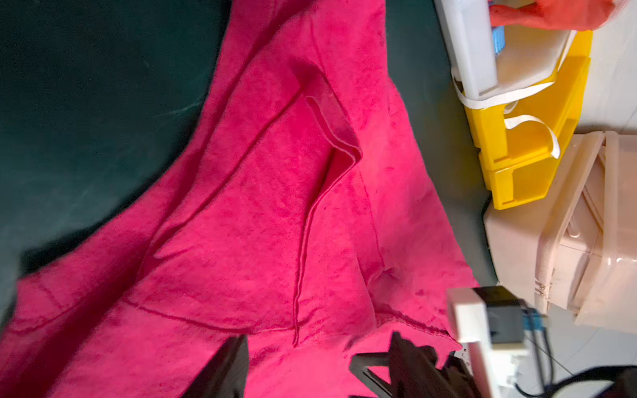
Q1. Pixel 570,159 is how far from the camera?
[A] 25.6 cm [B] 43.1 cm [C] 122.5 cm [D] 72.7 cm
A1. [B] 43.1 cm

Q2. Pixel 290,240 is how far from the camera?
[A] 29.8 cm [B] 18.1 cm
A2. [B] 18.1 cm

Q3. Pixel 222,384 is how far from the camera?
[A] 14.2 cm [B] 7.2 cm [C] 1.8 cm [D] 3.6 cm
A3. [B] 7.2 cm

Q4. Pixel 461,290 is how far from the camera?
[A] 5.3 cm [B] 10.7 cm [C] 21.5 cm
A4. [C] 21.5 cm

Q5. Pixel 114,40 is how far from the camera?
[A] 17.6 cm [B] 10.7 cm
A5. [B] 10.7 cm

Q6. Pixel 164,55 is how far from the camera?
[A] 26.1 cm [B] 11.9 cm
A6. [B] 11.9 cm

